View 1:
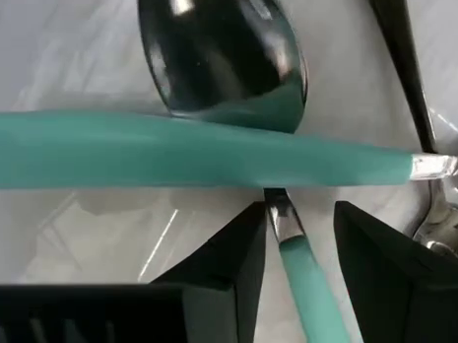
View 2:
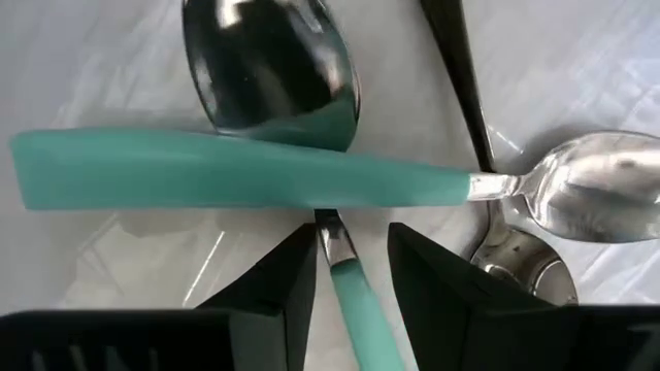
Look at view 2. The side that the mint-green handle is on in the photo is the left.
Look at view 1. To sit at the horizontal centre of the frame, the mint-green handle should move right.
